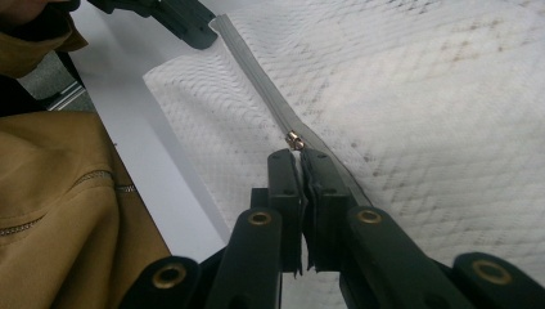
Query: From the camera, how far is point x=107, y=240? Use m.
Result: Roughly 0.220 meters.
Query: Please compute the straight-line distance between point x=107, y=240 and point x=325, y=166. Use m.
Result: Straight line: 0.205 meters.
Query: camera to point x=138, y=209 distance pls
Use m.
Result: 0.248 meters or so.
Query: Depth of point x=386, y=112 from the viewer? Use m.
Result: That's 0.161 meters.
